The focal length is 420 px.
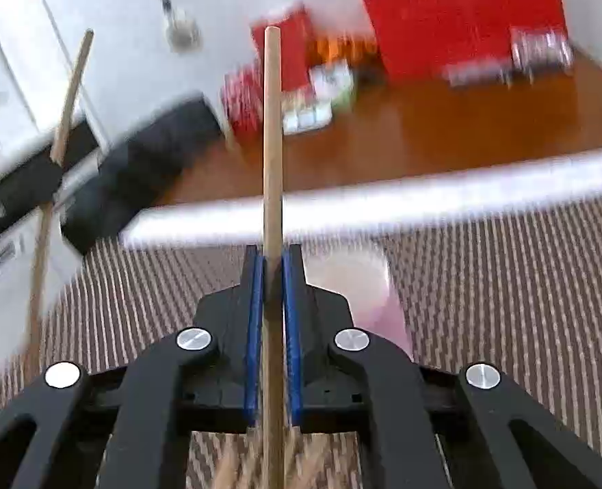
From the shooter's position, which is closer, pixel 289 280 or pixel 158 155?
pixel 289 280

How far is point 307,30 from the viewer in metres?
0.938

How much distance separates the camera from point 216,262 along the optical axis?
0.521 m

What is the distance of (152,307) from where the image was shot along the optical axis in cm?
48.6

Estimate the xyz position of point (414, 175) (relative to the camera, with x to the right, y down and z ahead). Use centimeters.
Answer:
(14.8, -8.6, 53.1)

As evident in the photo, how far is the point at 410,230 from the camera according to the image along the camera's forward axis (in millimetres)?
444

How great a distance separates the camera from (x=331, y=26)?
0.958 metres

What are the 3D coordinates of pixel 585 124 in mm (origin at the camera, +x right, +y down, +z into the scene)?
(391, -138, 462)

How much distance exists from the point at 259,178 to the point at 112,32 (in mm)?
893

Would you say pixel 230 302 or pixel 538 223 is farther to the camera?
pixel 538 223

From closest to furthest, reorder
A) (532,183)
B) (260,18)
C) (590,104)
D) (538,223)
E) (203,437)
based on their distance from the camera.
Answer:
(203,437) → (538,223) → (532,183) → (590,104) → (260,18)

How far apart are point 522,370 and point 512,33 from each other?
688mm

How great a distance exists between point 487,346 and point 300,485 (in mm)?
169

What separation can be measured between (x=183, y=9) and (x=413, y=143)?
2.723 feet

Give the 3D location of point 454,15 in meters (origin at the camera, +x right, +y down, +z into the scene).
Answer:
(0.308, -0.424, 0.689)

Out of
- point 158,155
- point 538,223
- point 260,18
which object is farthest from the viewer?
point 260,18

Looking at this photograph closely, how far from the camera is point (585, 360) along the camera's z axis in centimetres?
24.8

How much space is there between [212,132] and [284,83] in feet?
0.680

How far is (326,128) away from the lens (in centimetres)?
75.5

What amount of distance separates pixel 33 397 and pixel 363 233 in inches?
16.81

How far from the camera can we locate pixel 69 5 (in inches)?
43.14

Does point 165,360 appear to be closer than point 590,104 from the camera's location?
Yes

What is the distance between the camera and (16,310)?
109.1 centimetres
